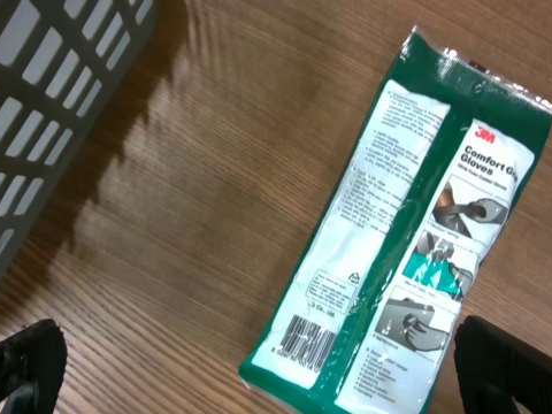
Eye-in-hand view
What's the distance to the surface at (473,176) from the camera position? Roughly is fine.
About 0.29 m.
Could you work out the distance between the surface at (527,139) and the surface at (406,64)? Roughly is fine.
About 0.11 m.
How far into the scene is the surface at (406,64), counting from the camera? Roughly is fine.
About 0.30 m.
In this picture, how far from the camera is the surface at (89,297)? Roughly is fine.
About 0.27 m.
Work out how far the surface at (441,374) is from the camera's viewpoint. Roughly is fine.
About 0.29 m.
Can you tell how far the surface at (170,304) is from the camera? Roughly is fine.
About 0.28 m.
